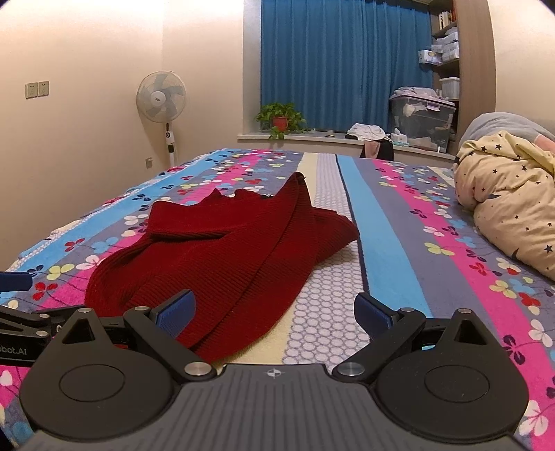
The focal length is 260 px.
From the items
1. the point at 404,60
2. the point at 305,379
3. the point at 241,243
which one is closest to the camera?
the point at 305,379

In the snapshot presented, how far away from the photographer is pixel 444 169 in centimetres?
143.5

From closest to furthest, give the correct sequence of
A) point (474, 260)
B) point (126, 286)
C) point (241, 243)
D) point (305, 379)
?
point (305, 379) < point (126, 286) < point (241, 243) < point (474, 260)

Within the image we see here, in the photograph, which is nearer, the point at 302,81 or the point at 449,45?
the point at 449,45

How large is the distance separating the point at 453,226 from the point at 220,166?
3.358ft

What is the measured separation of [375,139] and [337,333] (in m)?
1.988

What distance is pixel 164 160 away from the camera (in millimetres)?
2166

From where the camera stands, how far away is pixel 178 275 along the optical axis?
340mm

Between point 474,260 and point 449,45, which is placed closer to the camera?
point 474,260

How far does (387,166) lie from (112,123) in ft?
6.251

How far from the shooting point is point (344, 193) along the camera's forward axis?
866 mm

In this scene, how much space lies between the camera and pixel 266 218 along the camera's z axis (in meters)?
0.481

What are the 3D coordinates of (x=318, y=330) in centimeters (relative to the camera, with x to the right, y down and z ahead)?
(5.7, 12.8, 32.1)

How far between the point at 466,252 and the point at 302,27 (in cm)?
267.0

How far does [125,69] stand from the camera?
1.467m

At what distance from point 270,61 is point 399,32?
56.93 inches

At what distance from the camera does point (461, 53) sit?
1.369 meters

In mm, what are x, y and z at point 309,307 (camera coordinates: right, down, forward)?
(51, 107, 359)

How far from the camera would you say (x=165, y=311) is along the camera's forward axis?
9.9 centimetres

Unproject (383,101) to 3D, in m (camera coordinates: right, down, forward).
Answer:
(1.107, -1.323, 2.238)

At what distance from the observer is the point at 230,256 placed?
39.0 cm

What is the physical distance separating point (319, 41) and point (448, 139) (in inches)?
62.51

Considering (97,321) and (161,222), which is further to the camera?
(161,222)
